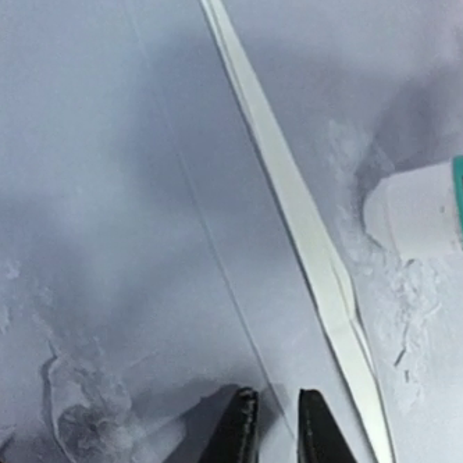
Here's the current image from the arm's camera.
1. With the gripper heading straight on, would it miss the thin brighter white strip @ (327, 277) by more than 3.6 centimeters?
No.
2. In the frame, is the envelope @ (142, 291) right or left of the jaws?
Left.
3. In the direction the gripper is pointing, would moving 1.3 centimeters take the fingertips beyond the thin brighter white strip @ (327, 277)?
No.
